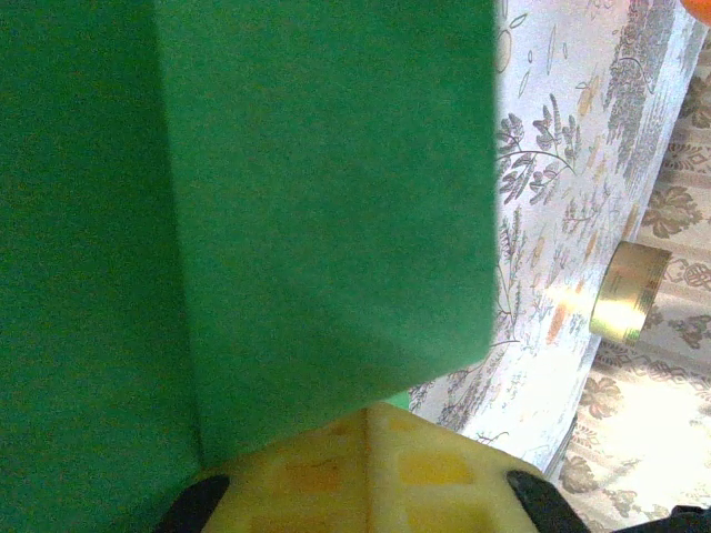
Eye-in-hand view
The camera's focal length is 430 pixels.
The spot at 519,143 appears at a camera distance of 12.8 cm.
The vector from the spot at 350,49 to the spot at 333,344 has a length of 4.7 cm.
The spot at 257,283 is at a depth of 6.1 cm.
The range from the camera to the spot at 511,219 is 14.3 cm.
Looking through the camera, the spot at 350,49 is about 6.2 cm away.
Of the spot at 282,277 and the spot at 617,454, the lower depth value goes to the spot at 282,277.
